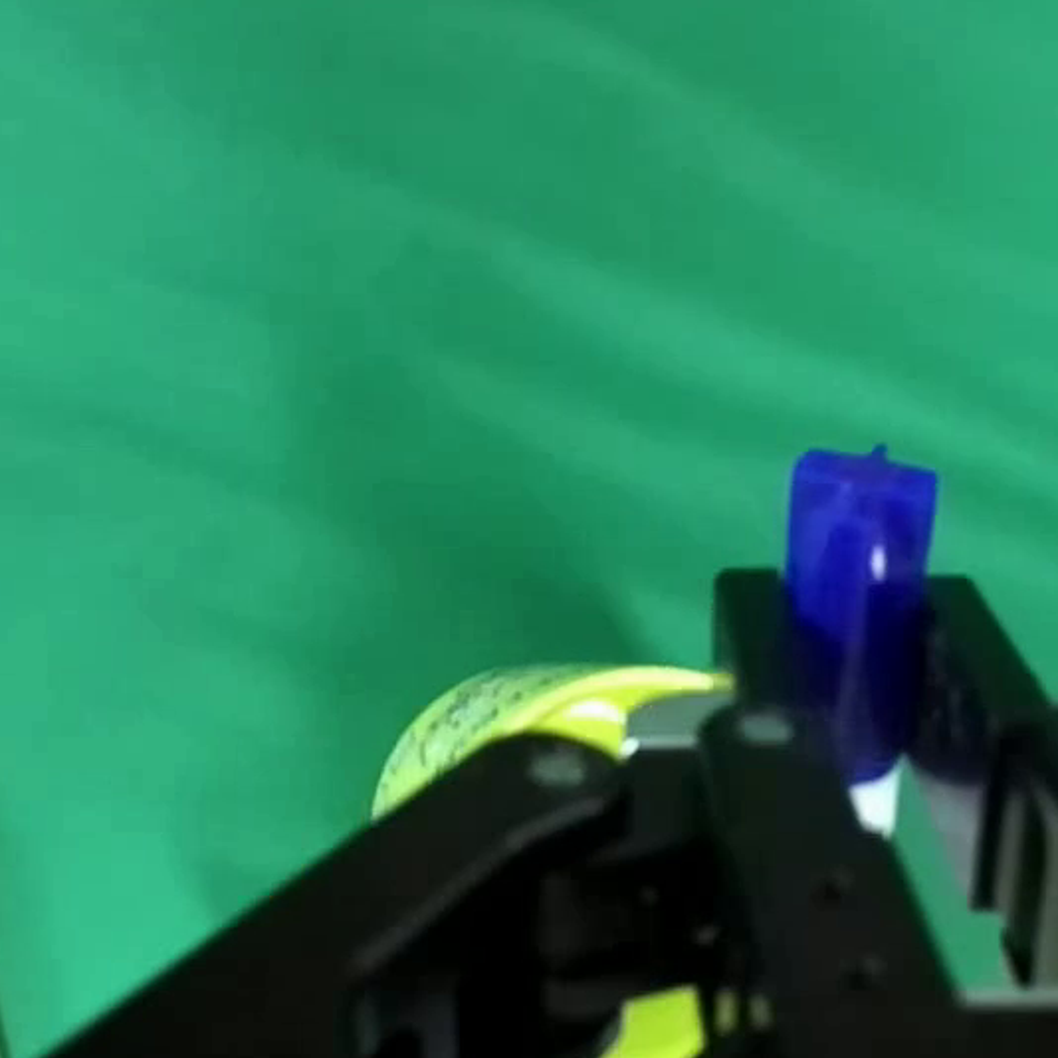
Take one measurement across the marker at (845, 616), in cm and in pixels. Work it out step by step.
Actual size ≈ 1.5 cm
Edges: (791, 612), (925, 622)
Size in pixels = √((925 - 791)² + (622 - 612)²) = 134 px
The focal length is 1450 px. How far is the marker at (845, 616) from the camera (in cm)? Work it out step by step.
Distance = focal length × actual size / size in pixels = 1450 × 1.5 / 134 = 16.2 cm
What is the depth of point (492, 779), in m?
0.118
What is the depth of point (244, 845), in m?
0.345
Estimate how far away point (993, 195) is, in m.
0.418
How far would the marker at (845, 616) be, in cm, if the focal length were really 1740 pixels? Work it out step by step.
Distance = focal length × actual size / size in pixels = 1740 × 1.5 / 134 = 19.5 cm
